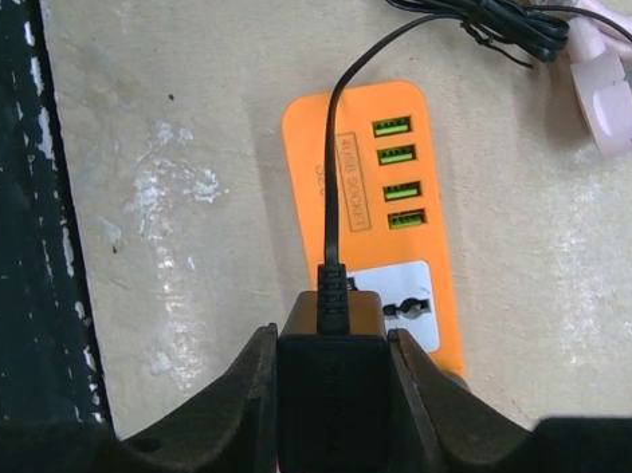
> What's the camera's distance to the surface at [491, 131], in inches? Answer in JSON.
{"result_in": 8.7}
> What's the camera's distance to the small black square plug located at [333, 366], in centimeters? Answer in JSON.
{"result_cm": 12.9}
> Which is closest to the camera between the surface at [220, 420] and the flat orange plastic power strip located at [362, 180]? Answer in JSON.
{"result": "surface at [220, 420]"}
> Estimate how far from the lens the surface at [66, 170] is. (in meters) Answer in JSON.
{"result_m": 0.228}
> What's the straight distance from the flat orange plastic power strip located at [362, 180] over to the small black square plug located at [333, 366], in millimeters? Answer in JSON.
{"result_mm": 83}
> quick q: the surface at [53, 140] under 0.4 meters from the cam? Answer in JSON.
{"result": true}
